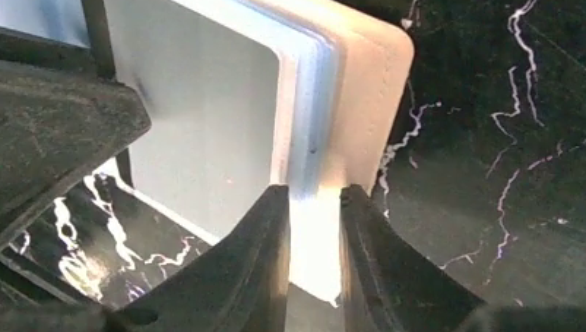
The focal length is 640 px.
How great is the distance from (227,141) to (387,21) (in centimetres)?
5.4

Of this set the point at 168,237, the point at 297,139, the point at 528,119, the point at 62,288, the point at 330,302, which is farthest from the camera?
the point at 62,288

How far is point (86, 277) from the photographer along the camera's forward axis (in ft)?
1.044

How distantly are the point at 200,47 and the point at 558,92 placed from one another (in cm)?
7.4

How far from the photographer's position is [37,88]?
13.9 cm

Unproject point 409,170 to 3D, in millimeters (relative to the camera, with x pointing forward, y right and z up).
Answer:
(143, 27, -1)

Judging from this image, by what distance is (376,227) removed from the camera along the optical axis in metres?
0.112

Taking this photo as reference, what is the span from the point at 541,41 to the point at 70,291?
305 mm

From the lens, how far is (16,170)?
145 mm

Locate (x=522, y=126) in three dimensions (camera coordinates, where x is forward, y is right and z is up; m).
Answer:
(0.118, 0.044, 0.008)

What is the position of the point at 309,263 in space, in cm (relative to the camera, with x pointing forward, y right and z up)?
(17.5, 0.5, -2.6)

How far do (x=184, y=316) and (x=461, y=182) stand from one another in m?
0.080

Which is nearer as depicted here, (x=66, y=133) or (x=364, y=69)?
(x=364, y=69)

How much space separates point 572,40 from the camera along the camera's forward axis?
0.332ft

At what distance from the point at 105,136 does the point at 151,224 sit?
8.6cm

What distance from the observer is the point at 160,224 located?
0.767 feet

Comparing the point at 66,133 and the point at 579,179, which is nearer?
the point at 579,179

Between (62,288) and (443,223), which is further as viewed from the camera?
(62,288)

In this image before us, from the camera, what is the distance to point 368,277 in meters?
0.089

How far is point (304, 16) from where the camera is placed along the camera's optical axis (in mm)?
121

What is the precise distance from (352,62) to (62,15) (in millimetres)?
77

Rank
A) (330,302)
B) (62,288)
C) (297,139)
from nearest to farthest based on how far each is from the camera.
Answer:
(297,139) < (330,302) < (62,288)

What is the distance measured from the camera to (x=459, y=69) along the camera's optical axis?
0.117 meters
